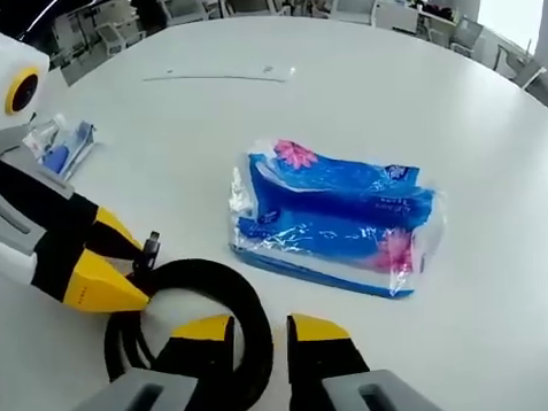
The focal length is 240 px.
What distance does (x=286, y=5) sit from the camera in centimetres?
178.5

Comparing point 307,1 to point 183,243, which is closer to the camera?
point 183,243

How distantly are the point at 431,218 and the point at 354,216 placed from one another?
52mm

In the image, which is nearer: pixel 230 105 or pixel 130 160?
pixel 130 160

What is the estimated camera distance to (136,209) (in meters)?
0.190

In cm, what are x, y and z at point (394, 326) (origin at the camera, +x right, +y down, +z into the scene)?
(7.8, 7.6, 12.6)

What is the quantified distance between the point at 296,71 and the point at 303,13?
3379 millimetres

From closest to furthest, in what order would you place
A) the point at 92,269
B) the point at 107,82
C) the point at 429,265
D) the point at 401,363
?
1. the point at 92,269
2. the point at 401,363
3. the point at 429,265
4. the point at 107,82

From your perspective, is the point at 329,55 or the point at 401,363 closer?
the point at 401,363

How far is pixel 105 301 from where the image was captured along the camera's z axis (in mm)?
95

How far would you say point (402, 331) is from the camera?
0.123m

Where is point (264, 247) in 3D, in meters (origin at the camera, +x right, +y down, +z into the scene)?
(-0.006, 0.027, 0.155)

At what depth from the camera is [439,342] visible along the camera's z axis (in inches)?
4.47

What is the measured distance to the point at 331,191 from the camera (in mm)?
150

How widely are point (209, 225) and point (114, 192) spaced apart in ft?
0.385

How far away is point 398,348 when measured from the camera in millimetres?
117

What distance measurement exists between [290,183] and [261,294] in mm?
74

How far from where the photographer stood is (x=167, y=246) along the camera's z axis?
0.551ft

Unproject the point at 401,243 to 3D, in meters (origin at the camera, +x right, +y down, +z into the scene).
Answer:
(0.085, 0.025, 0.144)

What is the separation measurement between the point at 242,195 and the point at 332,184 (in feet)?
0.241

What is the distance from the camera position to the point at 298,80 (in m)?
0.314

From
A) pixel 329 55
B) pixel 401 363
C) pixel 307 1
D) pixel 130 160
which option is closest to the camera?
pixel 401 363

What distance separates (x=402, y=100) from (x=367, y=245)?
250mm
